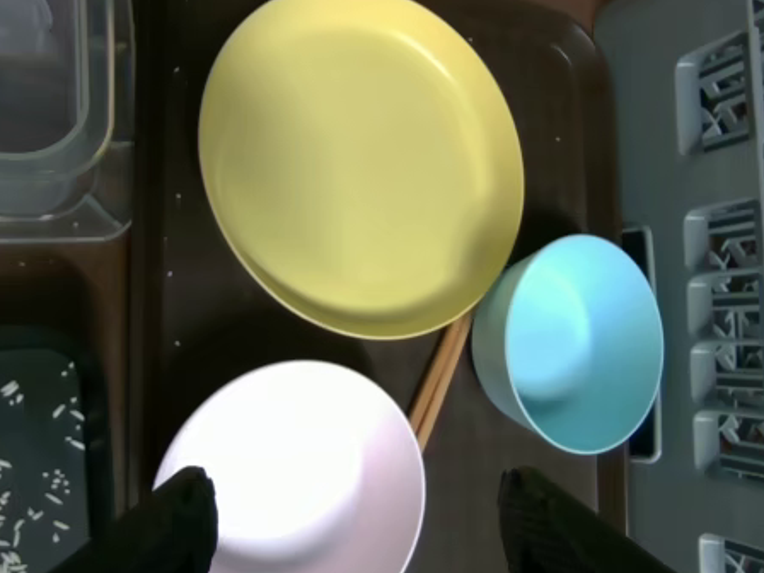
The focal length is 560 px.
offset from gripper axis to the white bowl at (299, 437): 2.7 cm left and 10.9 cm down
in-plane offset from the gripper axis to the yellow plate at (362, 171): 0.5 cm right and 0.2 cm up
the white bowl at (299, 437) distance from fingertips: 18.3 cm
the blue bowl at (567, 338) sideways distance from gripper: 13.5 cm right
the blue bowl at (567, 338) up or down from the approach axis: down
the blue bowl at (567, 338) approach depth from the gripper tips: 23.4 cm
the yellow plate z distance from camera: 30.0 cm
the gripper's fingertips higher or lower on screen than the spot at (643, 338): lower
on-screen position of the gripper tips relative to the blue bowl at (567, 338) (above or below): below
